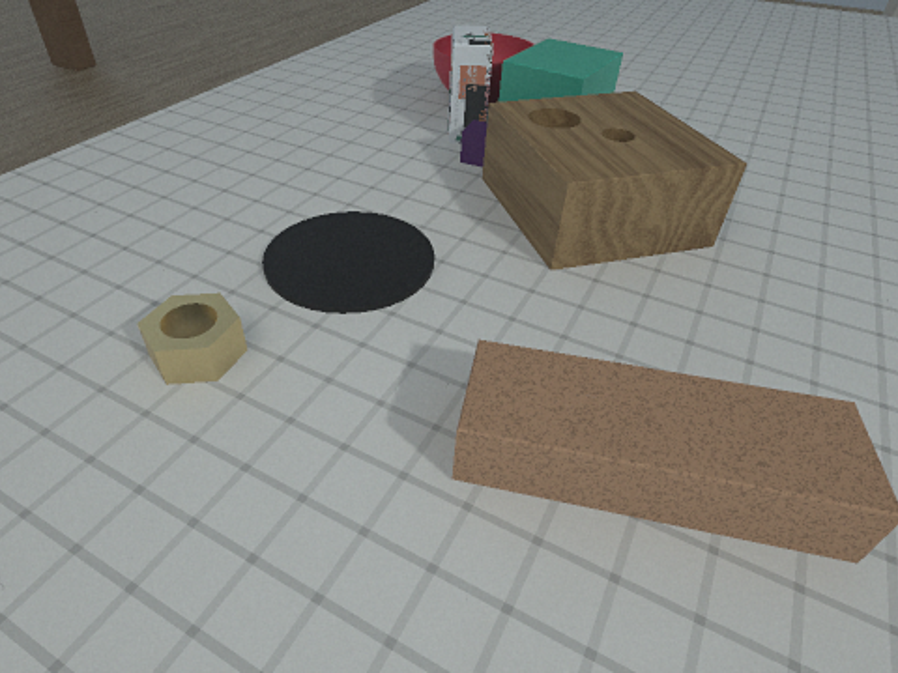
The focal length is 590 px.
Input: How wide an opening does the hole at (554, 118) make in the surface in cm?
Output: 3.2
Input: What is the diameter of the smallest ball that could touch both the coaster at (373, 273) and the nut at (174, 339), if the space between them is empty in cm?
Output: 3.2
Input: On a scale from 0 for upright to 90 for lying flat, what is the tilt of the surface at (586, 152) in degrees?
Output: 90
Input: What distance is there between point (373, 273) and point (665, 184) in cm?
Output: 16.2
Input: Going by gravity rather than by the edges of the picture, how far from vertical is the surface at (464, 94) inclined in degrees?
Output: 0
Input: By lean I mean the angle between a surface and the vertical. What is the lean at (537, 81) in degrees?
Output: 0
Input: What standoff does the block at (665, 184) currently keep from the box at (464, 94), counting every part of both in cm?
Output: 5.4
